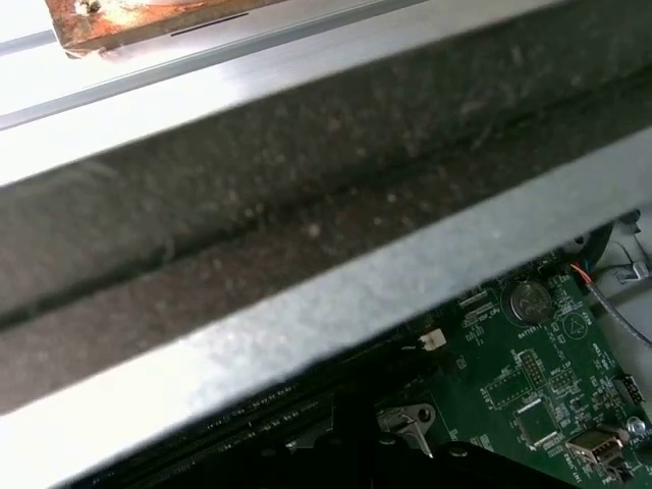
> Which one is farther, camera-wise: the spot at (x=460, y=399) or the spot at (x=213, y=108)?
spot at (x=213, y=108)
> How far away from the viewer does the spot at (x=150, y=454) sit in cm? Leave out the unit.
15.2
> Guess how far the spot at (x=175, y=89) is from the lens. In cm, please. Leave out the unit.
21.2
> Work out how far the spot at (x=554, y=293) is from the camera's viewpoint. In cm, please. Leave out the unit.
19.1
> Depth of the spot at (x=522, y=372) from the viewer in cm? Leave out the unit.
18.1
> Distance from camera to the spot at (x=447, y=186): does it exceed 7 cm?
no
